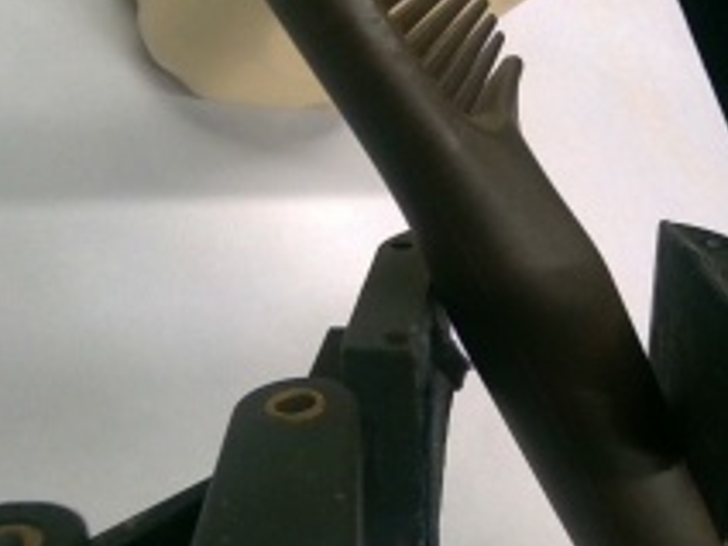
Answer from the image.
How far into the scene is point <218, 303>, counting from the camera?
approximately 197 millimeters
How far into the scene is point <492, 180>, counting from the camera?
approximately 81 millimeters
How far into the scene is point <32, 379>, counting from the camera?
approximately 164 millimeters
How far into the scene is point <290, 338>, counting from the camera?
approximately 207 millimeters
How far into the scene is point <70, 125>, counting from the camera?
approximately 189 millimeters
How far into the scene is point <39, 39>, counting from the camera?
approximately 191 millimeters
